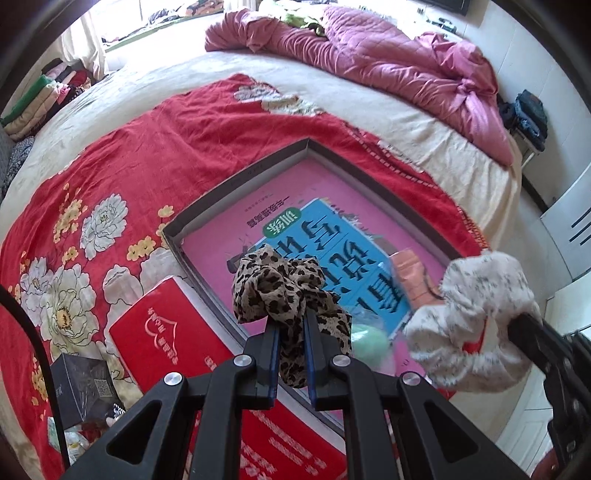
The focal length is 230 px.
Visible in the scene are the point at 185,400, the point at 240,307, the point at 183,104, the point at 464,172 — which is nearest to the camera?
the point at 185,400

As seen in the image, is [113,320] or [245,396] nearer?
[245,396]

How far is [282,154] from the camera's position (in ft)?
0.892

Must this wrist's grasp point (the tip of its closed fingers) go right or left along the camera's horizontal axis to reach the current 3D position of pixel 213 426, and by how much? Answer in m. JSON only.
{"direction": "left", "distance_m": 0.022}

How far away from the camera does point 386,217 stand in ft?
0.867

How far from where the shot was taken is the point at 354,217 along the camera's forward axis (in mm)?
261

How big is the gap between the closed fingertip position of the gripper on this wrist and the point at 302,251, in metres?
0.116

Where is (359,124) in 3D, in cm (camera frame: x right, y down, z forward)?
(12.5, -25.2, 36.2)

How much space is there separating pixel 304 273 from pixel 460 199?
0.336 metres

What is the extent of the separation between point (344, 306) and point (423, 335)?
0.097 meters

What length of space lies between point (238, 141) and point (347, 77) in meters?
0.435

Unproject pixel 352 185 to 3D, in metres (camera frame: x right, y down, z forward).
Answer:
(0.077, -0.095, 0.280)

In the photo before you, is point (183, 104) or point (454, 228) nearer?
point (454, 228)

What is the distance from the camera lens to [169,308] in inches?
5.05

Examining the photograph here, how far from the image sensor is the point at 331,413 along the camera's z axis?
171 mm

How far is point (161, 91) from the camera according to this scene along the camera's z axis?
44.3 cm

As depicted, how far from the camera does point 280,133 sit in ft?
1.035

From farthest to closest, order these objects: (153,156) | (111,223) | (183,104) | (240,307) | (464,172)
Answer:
(183,104) → (464,172) → (153,156) → (111,223) → (240,307)

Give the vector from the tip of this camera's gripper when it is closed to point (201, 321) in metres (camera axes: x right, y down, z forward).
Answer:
(-0.058, 0.005, 0.000)

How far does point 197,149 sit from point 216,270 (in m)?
0.217

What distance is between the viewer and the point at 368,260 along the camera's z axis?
23.8cm

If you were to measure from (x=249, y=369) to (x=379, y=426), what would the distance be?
0.162ft

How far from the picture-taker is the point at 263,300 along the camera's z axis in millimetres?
106

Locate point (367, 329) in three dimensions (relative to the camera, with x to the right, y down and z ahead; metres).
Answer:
(0.059, 0.057, 0.169)

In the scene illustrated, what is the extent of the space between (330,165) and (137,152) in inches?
13.67

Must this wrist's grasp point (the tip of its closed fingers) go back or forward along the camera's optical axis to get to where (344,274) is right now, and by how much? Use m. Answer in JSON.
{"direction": "forward", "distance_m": 0.099}

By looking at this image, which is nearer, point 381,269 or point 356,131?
point 381,269
